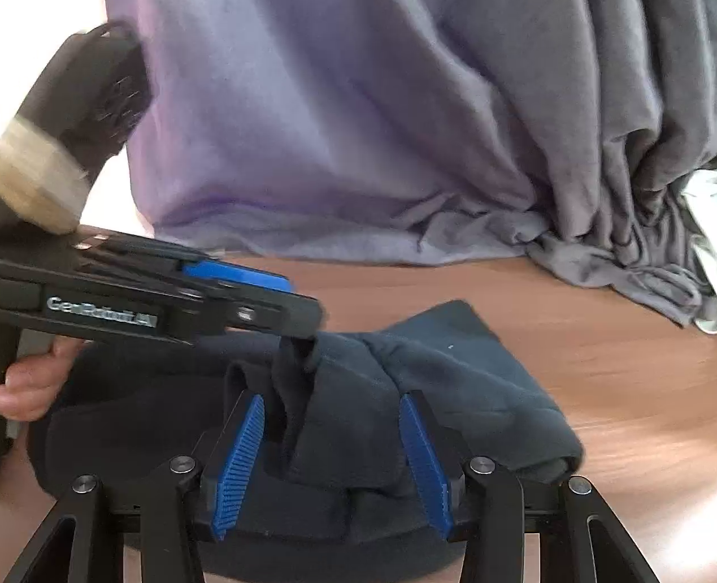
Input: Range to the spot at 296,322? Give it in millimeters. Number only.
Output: 154
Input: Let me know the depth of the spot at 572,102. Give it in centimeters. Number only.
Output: 21.8
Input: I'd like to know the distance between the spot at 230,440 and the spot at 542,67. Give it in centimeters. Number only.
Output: 32.4
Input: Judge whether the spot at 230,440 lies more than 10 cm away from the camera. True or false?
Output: false
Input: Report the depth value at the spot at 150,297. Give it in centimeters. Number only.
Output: 8.9
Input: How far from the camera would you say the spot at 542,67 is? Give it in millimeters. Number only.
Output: 217
